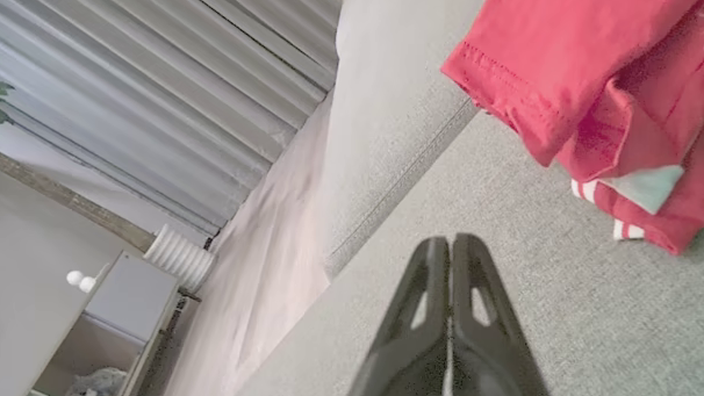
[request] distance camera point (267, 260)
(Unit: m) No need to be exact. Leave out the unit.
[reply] 2.49
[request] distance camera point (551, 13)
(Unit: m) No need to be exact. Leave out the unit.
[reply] 0.20
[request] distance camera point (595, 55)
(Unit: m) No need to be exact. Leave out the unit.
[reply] 0.17
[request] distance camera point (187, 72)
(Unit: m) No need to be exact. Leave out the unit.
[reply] 3.83
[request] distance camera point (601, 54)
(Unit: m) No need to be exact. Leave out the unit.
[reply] 0.17
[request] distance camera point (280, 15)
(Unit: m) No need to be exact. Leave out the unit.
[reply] 3.65
